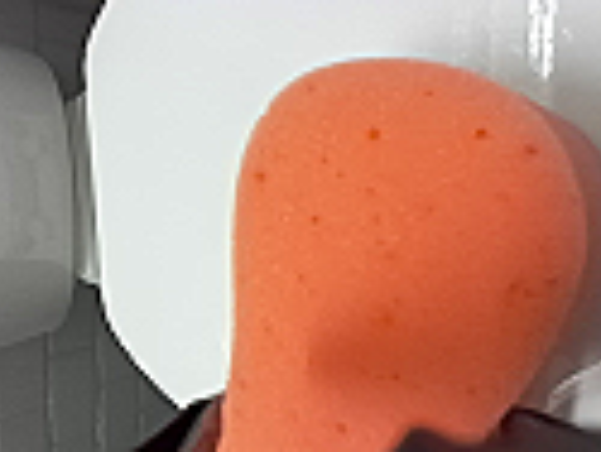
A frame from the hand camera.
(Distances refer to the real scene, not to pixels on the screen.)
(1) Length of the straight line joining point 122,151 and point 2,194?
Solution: 12.2 centimetres.
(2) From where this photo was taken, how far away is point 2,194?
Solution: 38.5 centimetres.
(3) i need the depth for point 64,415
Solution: 68.5 centimetres.
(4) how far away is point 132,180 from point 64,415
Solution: 52.9 centimetres.
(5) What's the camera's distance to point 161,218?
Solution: 36.4 centimetres.
